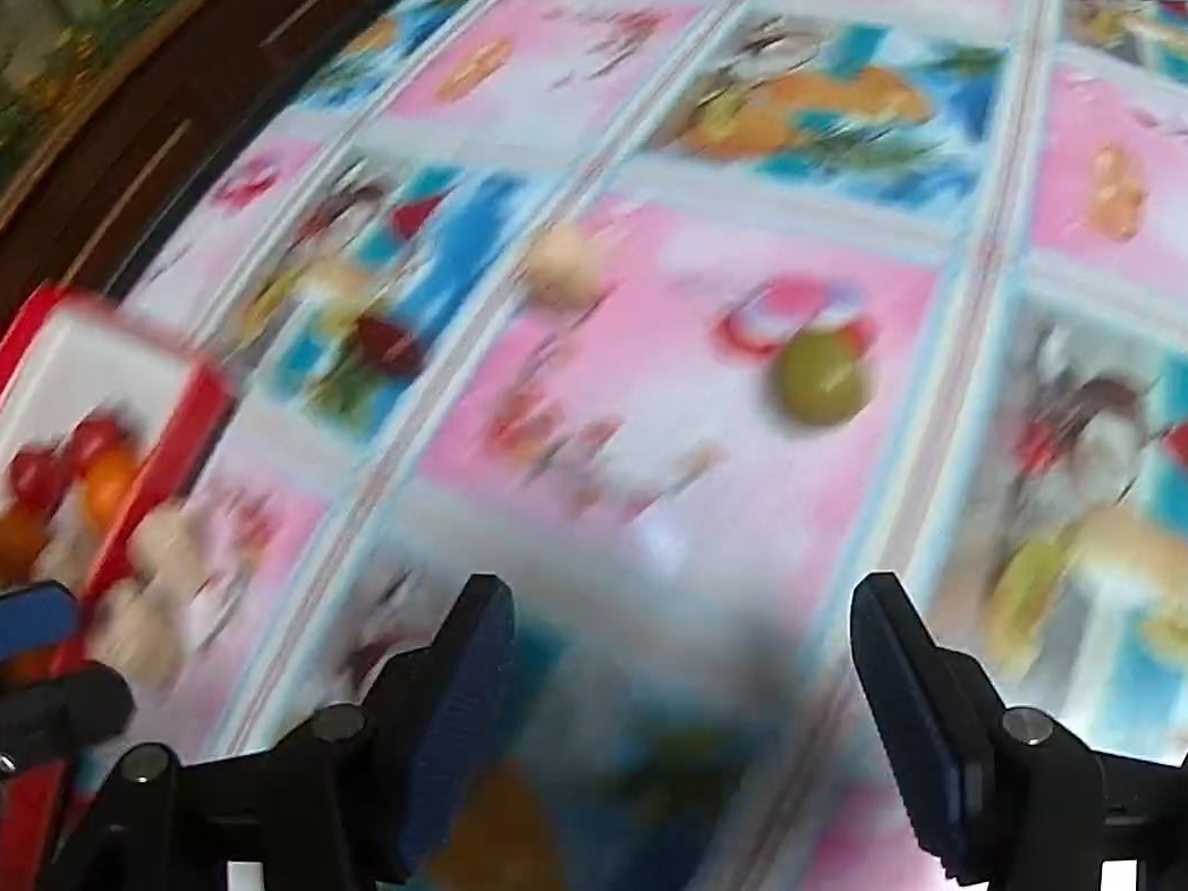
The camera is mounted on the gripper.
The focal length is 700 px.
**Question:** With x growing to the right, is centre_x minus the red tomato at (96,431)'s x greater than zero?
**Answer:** Yes.

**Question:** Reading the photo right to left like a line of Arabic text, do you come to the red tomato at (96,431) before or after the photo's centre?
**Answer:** After.

